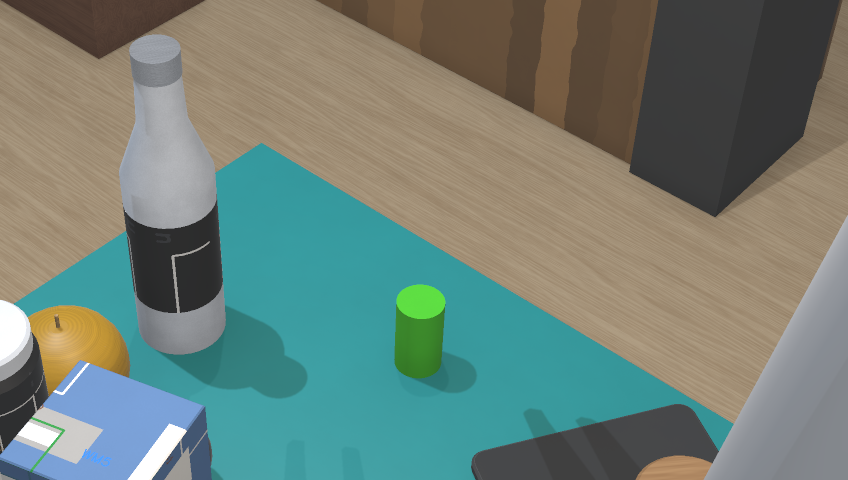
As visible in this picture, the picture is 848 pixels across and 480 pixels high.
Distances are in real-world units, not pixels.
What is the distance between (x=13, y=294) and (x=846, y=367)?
6.168 feet

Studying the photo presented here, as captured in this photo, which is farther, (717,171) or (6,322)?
(717,171)

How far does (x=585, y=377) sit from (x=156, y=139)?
1.086 ft

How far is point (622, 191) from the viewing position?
2.301 meters

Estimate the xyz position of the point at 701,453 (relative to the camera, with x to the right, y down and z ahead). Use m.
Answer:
(0.178, 0.137, 0.959)

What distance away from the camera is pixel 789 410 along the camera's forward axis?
0.356 metres

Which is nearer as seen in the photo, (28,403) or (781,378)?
(781,378)

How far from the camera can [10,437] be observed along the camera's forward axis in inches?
33.11

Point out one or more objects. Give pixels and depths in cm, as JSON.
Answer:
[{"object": "bottle", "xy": [170, 209], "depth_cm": 92.8}]

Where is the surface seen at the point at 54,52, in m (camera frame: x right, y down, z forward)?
(-0.622, -0.315, 2.512)

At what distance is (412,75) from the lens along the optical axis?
2503mm

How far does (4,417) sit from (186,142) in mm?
201

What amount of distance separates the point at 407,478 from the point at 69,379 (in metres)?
0.281

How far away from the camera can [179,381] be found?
99.8cm

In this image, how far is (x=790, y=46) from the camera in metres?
2.165

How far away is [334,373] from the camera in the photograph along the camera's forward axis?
3.309 ft

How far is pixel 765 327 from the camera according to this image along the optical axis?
2.094 meters
